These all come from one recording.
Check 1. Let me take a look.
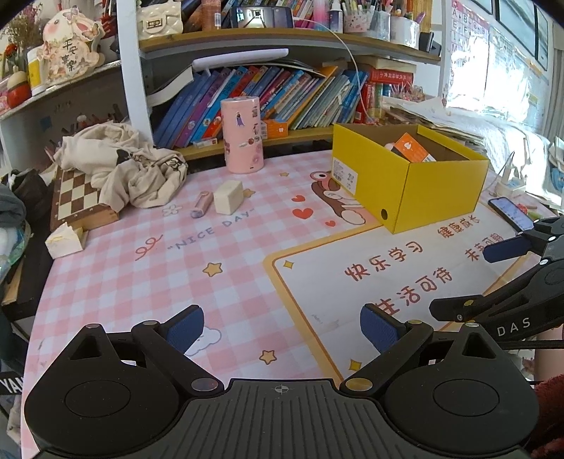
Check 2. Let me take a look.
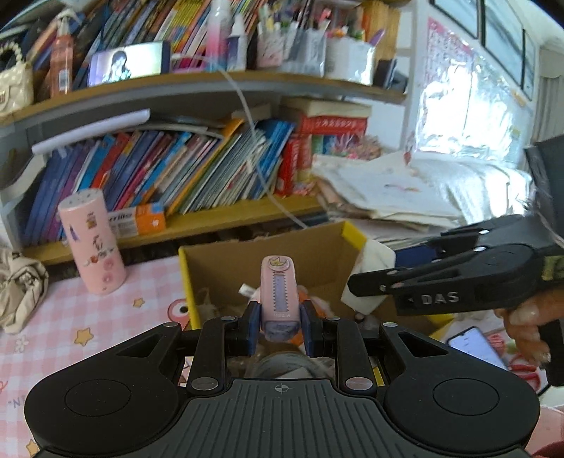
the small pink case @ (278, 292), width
Around 23 mm.
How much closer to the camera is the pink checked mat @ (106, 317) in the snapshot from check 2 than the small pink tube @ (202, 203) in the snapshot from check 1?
103 mm.
